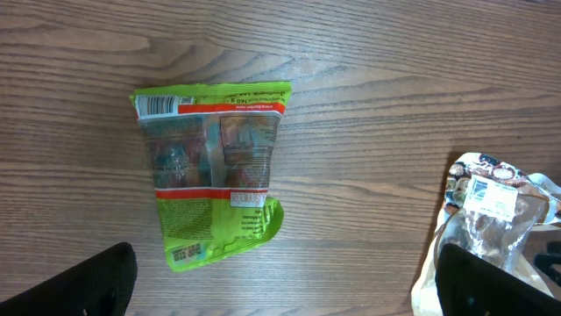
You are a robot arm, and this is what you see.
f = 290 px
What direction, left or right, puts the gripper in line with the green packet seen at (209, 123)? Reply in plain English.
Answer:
For alignment with the green packet seen at (209, 123), the direction of travel is left.
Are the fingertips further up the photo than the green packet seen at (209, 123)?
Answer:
No.
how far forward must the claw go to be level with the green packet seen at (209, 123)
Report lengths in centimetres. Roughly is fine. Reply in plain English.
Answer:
In the pointing direction, the distance still to close between the jaws and the green packet seen at (209, 123) is 16 centimetres.
